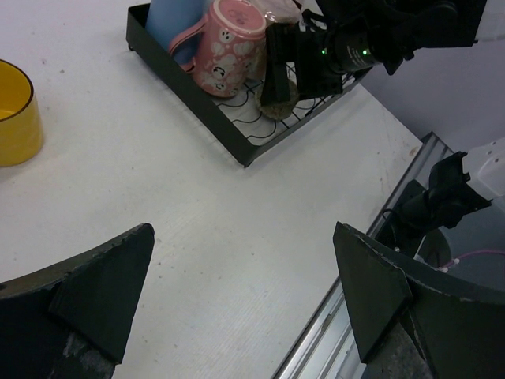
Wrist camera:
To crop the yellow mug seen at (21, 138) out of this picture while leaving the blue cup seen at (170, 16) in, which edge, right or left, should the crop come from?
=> Left.
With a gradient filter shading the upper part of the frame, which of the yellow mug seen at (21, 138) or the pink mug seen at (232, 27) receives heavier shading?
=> The pink mug.
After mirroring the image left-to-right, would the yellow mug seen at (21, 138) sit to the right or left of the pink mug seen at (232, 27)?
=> Right.
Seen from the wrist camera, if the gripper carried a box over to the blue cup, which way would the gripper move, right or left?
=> Left.
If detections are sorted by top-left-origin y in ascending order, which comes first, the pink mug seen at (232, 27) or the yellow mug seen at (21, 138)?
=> The pink mug.
